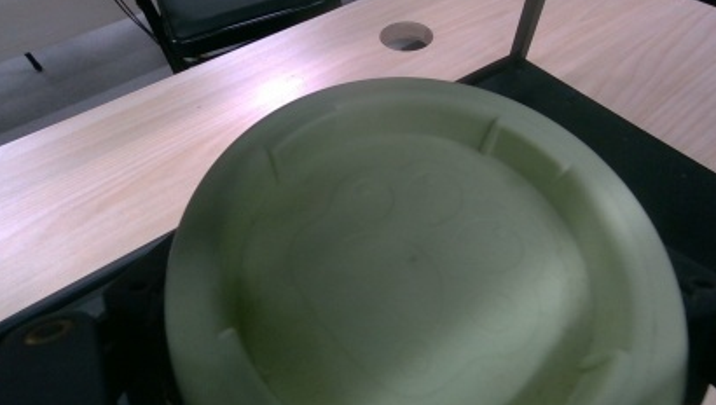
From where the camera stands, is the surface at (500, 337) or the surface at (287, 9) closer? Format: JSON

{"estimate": "surface at (500, 337)"}

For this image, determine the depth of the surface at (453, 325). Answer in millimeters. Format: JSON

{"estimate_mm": 69}

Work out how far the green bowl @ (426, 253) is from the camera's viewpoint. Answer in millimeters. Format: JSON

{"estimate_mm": 76}

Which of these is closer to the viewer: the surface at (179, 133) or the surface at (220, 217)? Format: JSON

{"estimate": "surface at (220, 217)"}

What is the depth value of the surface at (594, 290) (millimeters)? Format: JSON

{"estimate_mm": 71}

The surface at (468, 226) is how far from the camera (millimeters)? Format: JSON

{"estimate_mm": 80}

